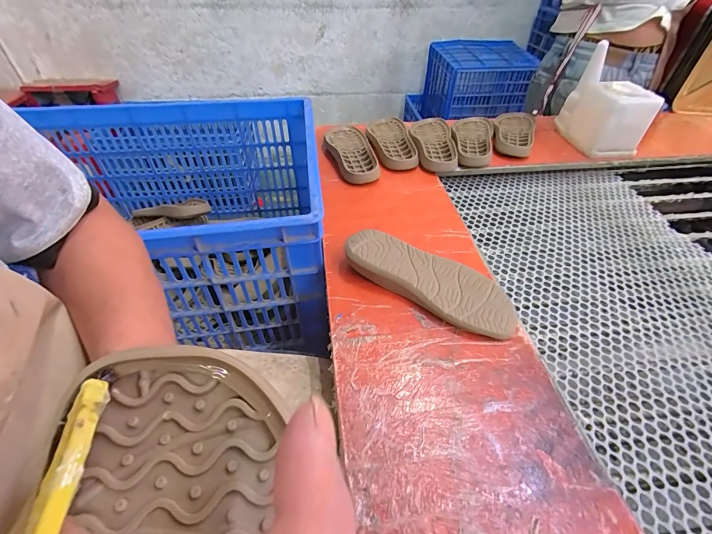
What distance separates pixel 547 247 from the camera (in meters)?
0.596

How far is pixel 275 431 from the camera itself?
0.140 meters

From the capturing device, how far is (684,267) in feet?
1.853

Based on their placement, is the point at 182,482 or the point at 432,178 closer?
the point at 182,482

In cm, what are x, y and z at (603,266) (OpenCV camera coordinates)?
(41.2, -0.2, 56.4)

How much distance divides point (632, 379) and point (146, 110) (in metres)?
0.973

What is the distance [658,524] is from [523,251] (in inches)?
15.37

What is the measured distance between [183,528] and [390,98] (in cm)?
213.1

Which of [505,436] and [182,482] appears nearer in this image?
[182,482]

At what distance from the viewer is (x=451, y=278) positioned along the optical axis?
45.0 centimetres

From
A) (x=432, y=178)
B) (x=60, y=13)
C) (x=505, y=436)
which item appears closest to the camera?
(x=505, y=436)

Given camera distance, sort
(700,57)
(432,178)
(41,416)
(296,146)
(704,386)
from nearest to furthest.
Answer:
(41,416) < (704,386) < (432,178) < (296,146) < (700,57)

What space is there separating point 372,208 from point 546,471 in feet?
1.375

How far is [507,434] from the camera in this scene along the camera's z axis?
0.328 m

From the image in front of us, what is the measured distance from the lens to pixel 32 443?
189 mm

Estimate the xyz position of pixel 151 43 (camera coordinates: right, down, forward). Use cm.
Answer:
(-98.2, -107.9, 163.1)

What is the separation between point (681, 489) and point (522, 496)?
0.603 feet

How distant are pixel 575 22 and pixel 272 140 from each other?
96.0 centimetres

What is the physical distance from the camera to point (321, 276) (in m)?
0.508

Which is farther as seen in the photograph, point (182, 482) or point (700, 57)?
point (700, 57)

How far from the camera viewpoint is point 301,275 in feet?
1.644

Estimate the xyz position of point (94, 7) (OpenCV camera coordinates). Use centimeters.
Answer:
(-117.5, -116.8, 152.1)

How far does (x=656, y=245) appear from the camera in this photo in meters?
0.601
